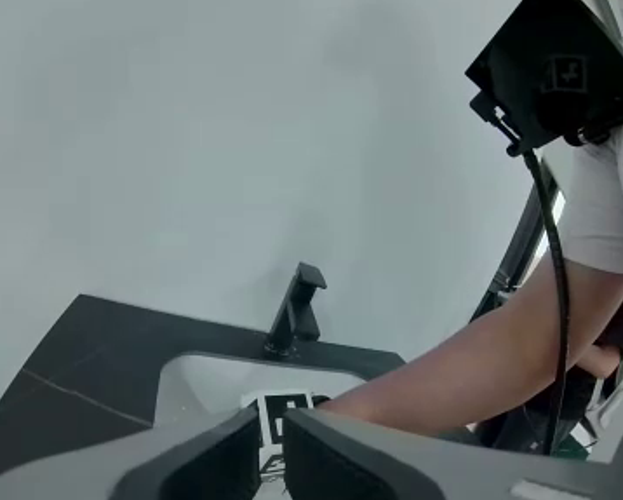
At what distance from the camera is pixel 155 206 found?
40.1 centimetres

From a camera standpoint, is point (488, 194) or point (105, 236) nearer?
point (105, 236)

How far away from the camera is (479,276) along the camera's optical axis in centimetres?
76.8

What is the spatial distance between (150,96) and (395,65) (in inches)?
18.09

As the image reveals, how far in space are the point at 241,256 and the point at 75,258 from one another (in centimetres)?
31.2

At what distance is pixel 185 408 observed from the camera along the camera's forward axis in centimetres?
33.5

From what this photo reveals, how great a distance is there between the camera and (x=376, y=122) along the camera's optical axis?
50.5 centimetres

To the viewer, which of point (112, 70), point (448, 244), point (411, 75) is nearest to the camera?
point (112, 70)

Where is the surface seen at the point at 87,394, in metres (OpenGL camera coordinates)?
(-0.263, -0.168, -0.215)

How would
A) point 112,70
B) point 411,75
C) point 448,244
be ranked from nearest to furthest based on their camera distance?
point 112,70 → point 411,75 → point 448,244

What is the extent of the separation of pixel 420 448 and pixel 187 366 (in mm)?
422

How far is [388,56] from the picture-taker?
474mm

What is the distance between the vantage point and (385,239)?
0.592 metres

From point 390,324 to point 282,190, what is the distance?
0.457 meters

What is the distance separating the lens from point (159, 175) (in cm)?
39.0

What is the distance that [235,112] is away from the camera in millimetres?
408

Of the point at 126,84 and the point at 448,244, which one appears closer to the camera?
the point at 126,84

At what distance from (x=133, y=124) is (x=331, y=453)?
486mm

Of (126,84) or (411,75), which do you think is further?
(411,75)

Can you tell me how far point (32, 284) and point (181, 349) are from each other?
0.333 meters

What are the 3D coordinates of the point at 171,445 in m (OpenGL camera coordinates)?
(-0.041, -0.058, -0.059)

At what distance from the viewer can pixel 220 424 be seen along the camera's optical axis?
7.8 cm

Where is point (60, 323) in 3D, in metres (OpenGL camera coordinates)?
(-0.389, -0.105, -0.289)
